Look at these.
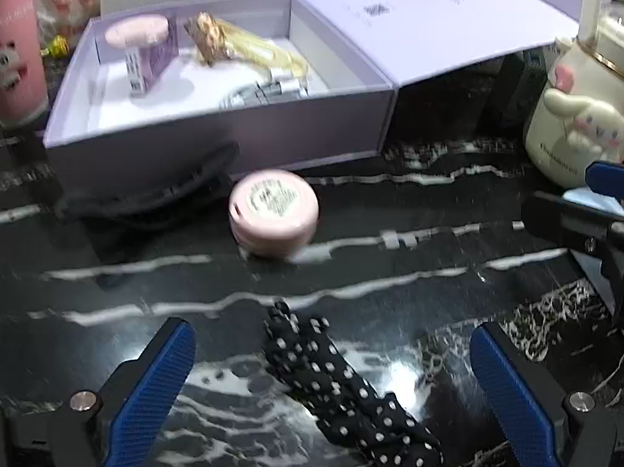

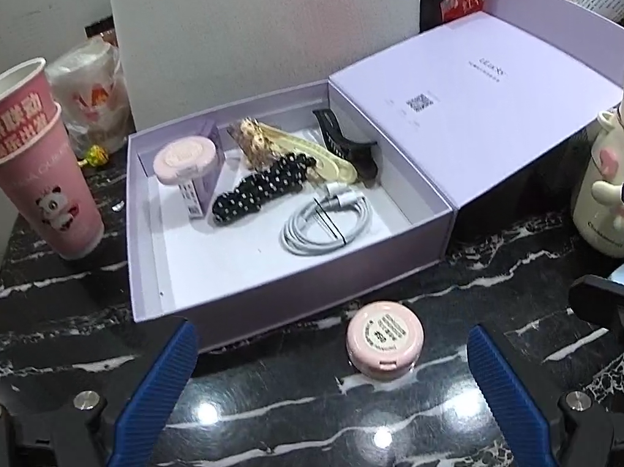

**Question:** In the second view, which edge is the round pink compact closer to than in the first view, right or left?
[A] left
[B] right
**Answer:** B

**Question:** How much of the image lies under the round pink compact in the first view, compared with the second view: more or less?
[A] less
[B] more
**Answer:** B

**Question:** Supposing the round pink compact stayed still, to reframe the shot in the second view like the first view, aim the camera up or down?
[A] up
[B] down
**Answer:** B

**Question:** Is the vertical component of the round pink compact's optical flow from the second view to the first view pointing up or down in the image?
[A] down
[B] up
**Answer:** B

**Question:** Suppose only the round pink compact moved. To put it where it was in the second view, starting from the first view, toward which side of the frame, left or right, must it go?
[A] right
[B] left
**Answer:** A

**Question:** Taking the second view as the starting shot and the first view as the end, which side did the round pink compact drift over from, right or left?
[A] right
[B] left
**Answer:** A

